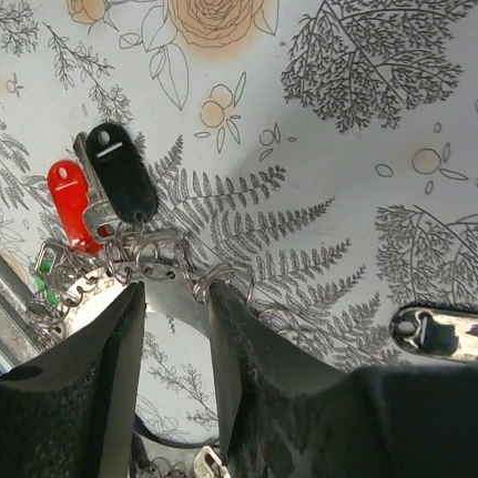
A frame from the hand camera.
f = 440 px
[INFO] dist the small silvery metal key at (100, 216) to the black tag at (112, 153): 32mm
